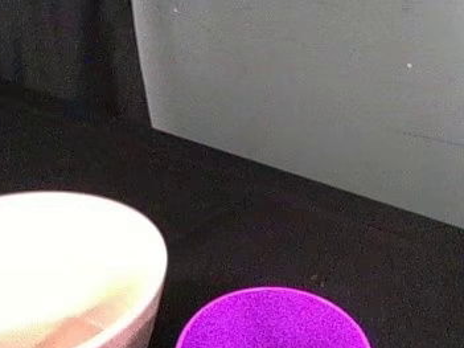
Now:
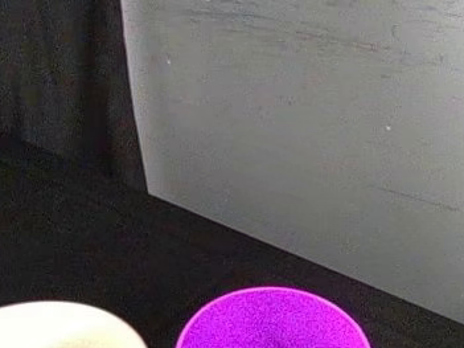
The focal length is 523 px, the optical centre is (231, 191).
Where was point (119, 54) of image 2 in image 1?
[123, 0]
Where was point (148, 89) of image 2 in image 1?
[154, 41]
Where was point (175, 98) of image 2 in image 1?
[182, 49]
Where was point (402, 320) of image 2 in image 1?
[435, 238]
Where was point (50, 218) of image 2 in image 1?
[52, 150]
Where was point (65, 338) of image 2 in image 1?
[64, 232]
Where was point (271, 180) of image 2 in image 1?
[283, 130]
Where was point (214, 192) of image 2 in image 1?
[224, 147]
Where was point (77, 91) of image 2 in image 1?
[80, 42]
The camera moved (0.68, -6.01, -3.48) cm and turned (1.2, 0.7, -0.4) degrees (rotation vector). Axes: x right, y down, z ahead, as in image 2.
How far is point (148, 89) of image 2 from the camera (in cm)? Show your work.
Match in image 1: (154, 41)
Lens distortion: small
Corrected for the turn = (154, 41) rotated by (-1.2, -0.7, 0.4) degrees = (149, 52)
Shift in y = 52 − 89 = -37 px
Pixels from centre = 52 − 191 = -139 px
Depth = (focal length × move down − pixels from centre × move ahead) ÷ shift = (523 × (-6.01) − (-139) × (-3.48)) ÷ (-37) = (-3143.23 − 483.72) ÷ (-37) = -3626.95 ÷ (-37) = 98.0 cm
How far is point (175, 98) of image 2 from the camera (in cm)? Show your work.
Match in image 1: (182, 49)
Lens distortion: small
Corrected for the turn = (182, 49) rotated by (-1.2, -0.7, 0.4) degrees = (177, 60)
Shift in y = 60 − 98 = -38 px
Pixels from centre = 60 − 191 = -131 px
Depth = (focal length × move down − pixels from centre × move ahead) ÷ shift = (523 × (-6.01) − (-131) × (-3.48)) ÷ (-38) = (-3143.23 − 455.88) ÷ (-38) = -3599.11 ÷ (-38) = 94.7 cm
